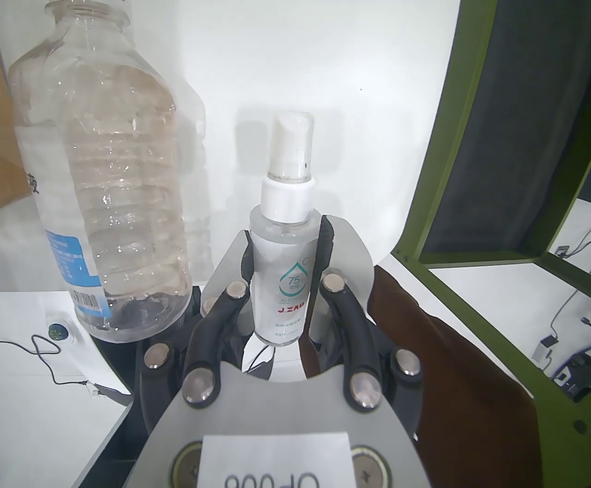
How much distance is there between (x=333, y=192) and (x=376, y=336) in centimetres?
11.2

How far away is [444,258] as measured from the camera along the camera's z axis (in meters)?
0.44

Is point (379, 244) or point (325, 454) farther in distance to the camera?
point (379, 244)

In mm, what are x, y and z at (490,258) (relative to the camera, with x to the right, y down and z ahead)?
(455, 40, 457)

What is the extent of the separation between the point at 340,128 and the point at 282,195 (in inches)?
3.14

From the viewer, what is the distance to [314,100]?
13.3 centimetres

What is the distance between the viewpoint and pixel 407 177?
16.4 cm

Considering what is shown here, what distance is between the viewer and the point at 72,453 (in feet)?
4.70

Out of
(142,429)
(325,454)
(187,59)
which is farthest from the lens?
(142,429)

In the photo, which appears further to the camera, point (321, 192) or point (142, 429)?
point (142, 429)

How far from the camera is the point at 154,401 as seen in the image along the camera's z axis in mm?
60

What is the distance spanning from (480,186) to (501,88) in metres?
0.17

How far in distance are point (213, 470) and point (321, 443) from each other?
0.078 ft

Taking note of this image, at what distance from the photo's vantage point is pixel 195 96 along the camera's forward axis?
0.12 m

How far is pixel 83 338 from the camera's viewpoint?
1.800ft

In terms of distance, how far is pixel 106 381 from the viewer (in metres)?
0.64

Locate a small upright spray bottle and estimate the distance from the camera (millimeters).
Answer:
(280, 286), 118 millimeters

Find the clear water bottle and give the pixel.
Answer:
[101,184]

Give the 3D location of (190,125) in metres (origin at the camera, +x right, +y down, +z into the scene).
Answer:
(-0.058, -0.070, 0.133)
